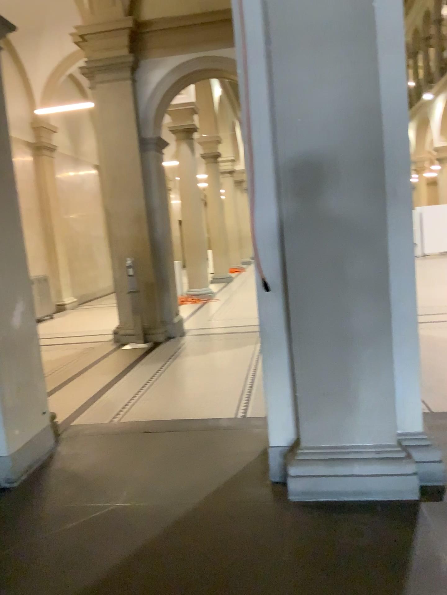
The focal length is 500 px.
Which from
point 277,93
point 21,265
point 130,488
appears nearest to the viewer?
point 277,93

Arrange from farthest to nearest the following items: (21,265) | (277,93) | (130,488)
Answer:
(21,265) → (130,488) → (277,93)

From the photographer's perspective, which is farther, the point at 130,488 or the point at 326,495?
the point at 130,488

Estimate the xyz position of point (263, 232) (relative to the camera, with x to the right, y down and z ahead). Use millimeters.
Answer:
(238, -345, 2914)

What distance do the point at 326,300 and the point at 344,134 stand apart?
35.3 inches

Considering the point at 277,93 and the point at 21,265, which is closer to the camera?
the point at 277,93

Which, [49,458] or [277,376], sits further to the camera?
[49,458]

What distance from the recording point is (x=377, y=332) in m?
2.80

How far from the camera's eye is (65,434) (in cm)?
413

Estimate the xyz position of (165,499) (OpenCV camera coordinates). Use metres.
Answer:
(-0.34, 1.25, 2.97)

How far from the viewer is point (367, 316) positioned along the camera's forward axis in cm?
276

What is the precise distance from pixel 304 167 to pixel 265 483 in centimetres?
191

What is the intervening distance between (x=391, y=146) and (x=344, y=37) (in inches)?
24.5

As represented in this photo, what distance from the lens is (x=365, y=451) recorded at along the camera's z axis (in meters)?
2.83

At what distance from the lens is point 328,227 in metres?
2.72

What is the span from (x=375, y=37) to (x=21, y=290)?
279cm

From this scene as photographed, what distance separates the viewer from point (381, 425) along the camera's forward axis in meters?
2.86

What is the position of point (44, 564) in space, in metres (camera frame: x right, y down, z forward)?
(-0.88, 1.36, 2.45)

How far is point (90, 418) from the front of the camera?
442cm

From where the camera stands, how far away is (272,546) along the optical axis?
2.44 metres

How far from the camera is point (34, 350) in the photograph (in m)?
3.75

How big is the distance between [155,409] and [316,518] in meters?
2.17

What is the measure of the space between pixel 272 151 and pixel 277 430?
167 centimetres
